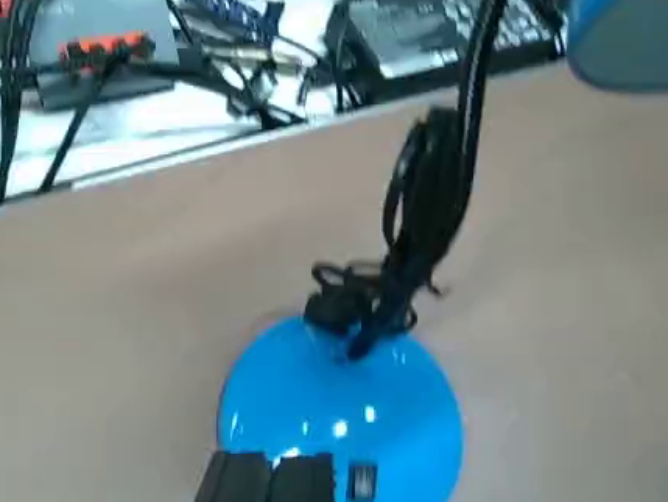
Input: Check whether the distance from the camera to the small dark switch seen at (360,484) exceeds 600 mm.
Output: nope
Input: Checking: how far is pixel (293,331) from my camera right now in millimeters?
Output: 344 mm
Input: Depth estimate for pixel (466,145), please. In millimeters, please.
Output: 222 mm
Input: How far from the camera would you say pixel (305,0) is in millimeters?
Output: 515 mm
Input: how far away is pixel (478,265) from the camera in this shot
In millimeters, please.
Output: 420 mm
